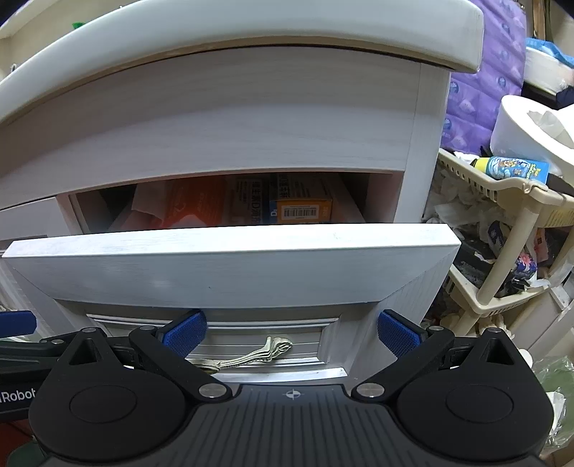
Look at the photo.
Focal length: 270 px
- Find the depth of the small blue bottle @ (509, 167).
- 24.4 centimeters.
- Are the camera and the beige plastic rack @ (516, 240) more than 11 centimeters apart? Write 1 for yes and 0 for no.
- 1
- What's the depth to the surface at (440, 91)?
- 13.9 centimeters.
